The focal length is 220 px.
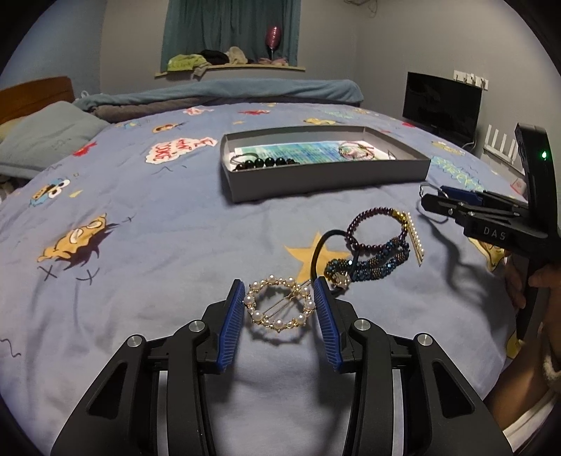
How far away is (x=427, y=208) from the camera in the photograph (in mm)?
186

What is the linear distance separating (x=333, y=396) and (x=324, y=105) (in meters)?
1.261

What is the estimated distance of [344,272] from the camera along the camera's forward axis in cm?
15.1

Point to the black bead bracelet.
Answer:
(263, 162)

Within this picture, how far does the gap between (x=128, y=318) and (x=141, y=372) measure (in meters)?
0.071

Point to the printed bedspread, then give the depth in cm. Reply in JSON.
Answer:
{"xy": [147, 225], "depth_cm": 18.8}

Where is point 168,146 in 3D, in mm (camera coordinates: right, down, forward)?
(-235, -178, 385)

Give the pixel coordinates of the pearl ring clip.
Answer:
(279,307)

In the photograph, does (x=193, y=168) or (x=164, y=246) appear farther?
(x=193, y=168)

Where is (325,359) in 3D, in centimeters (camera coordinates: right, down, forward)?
(2.5, 7.2, 10.4)

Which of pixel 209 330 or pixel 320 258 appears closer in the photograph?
pixel 209 330

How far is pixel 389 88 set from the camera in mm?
1627

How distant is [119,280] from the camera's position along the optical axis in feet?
0.412

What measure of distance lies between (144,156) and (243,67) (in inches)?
85.00

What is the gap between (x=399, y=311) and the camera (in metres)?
0.127

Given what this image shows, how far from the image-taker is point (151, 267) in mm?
138

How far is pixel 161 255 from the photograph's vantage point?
0.492ft

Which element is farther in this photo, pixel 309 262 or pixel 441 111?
pixel 441 111

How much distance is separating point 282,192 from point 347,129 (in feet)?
0.897

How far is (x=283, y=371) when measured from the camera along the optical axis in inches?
3.87
